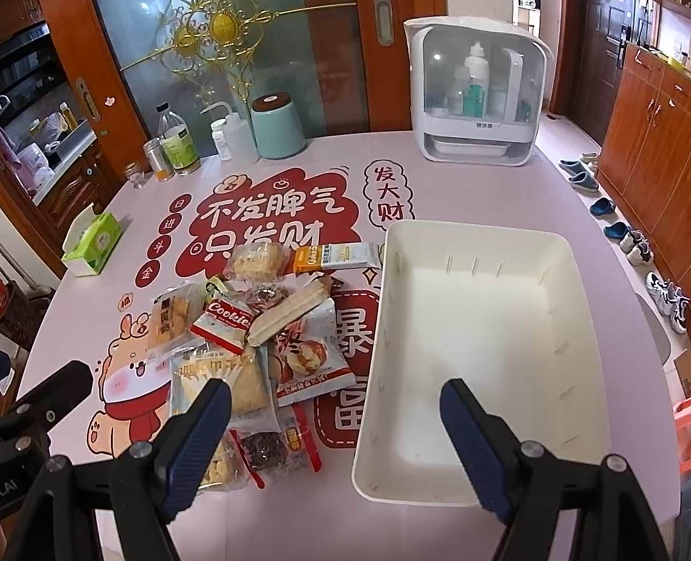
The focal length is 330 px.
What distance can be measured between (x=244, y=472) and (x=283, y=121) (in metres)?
0.641

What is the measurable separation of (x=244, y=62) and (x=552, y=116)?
2.996m

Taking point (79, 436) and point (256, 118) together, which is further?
point (256, 118)

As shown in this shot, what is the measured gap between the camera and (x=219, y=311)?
0.390 metres

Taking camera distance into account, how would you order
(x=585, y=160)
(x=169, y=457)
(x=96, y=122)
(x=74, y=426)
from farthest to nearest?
(x=585, y=160), (x=96, y=122), (x=74, y=426), (x=169, y=457)

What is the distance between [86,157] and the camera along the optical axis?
125.4 centimetres

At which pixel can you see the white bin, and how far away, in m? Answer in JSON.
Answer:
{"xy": [569, 269], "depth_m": 0.341}

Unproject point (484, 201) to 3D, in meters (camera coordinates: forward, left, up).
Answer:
(0.541, -0.251, 0.145)

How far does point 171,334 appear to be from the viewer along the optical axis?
0.381 meters

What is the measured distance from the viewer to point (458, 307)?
410 mm

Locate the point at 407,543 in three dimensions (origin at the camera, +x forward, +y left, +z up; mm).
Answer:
(245, -66, -263)

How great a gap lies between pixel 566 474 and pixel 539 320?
14.89 inches

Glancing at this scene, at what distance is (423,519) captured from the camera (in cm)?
25.9

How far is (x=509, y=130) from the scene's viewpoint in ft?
1.707

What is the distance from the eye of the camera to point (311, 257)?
0.470 meters

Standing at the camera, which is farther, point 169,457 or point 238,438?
point 238,438

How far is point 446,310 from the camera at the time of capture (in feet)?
1.345

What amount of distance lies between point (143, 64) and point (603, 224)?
7.227 ft
